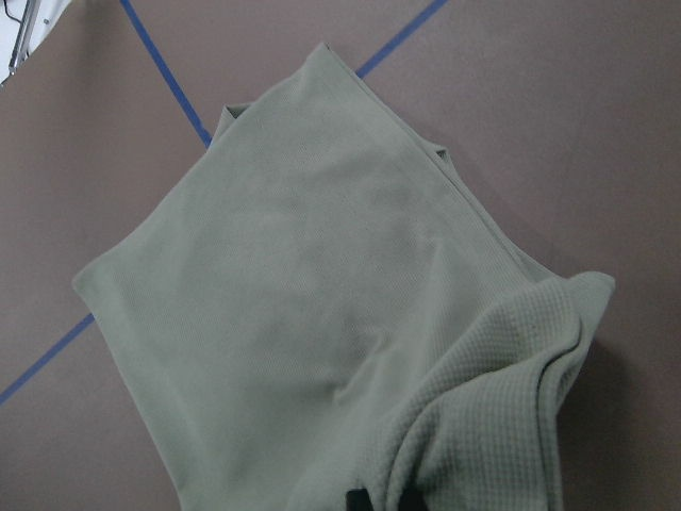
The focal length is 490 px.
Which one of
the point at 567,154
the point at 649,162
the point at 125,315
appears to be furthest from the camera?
the point at 125,315

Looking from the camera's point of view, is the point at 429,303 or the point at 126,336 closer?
the point at 429,303

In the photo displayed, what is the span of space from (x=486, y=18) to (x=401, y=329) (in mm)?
255

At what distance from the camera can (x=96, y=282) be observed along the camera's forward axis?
495 millimetres

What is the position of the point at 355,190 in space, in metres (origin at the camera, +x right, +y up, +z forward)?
(0.011, 0.052, 0.398)

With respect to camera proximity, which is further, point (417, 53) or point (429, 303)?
point (417, 53)

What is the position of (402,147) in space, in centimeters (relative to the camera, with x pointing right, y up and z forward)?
(4.8, 8.4, 38.7)

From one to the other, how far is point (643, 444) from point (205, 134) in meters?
0.437

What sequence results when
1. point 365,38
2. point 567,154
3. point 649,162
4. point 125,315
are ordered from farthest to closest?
point 125,315, point 365,38, point 567,154, point 649,162

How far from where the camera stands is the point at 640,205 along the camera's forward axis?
313 mm

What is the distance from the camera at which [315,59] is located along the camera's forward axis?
0.444 meters

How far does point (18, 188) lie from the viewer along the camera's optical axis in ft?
1.967

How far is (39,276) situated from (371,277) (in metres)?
0.395

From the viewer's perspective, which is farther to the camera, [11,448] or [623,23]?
[11,448]

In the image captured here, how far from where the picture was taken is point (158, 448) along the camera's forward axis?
0.417 metres

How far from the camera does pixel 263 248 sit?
1.379 ft

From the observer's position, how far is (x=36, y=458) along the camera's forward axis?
0.482 metres

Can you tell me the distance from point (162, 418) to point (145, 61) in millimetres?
390

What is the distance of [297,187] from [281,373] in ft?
0.507

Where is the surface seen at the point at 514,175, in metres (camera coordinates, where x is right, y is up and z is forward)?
(0.124, 0.056, 0.353)

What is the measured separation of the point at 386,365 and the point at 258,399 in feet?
0.363

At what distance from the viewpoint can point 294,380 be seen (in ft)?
1.252

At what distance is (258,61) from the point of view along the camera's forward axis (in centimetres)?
48.4
